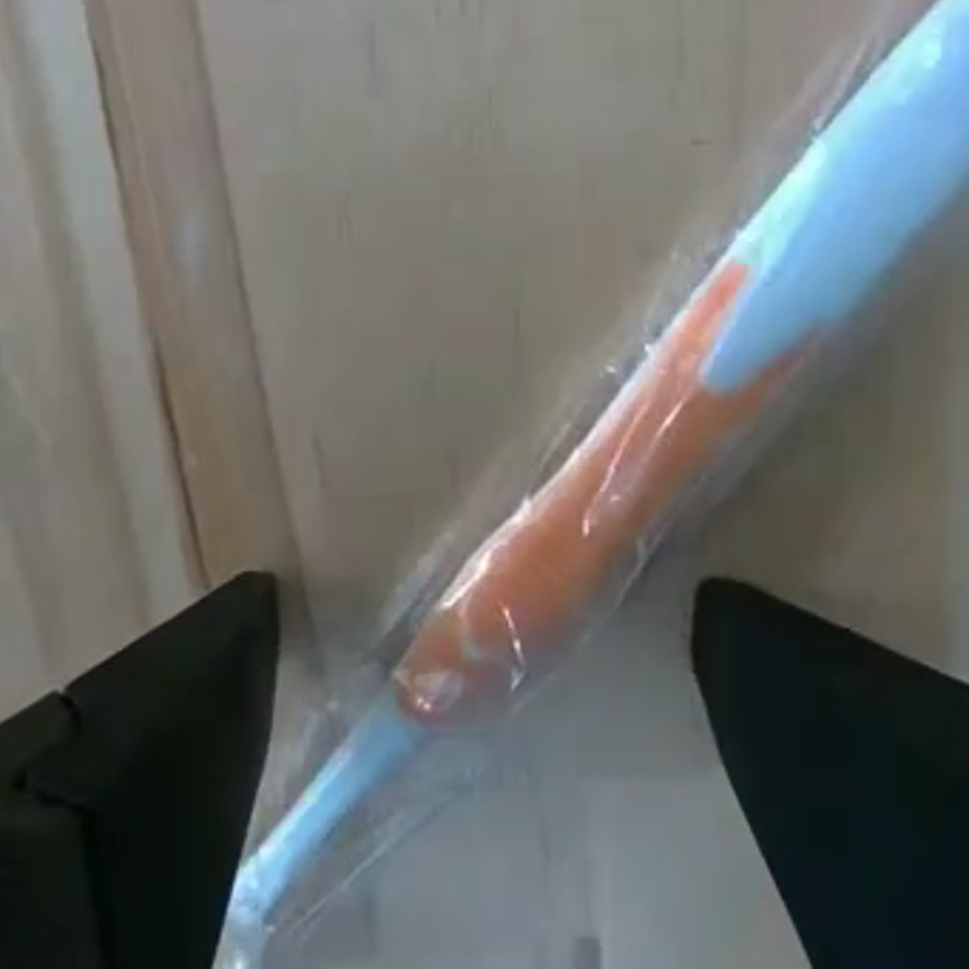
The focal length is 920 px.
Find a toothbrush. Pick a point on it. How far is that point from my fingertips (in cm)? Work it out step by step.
Where the fingertips would meet: pixel (485, 627), depth ≈ 11.0 cm
Toothbrush: pixel (885, 169), depth ≈ 9.4 cm
Ahead = object depth − fingertip depth = 9.4 − 11.0 = -1.6 cm
Right of the fingertips ≈ 4.0 cm
Down from the fingertips ≈ -5.0 cm
Distance = √(ahead² + right² + down²) = √((-1.6)² + 4.0² + (-5.0)²) = 6.6 cm
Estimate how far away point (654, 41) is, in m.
0.10
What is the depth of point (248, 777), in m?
0.10
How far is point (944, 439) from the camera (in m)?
0.11
